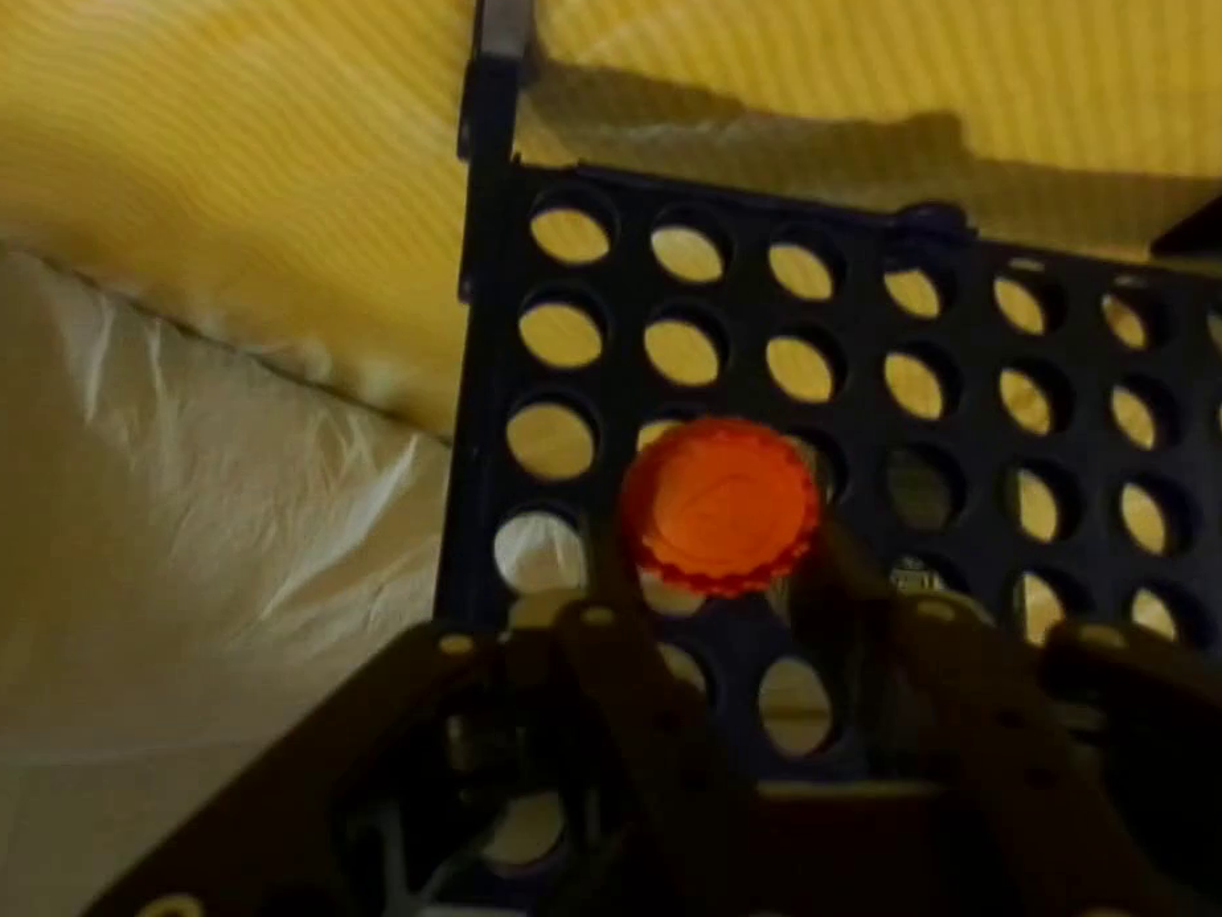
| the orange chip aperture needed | 32 millimetres |
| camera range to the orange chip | 151 millimetres |
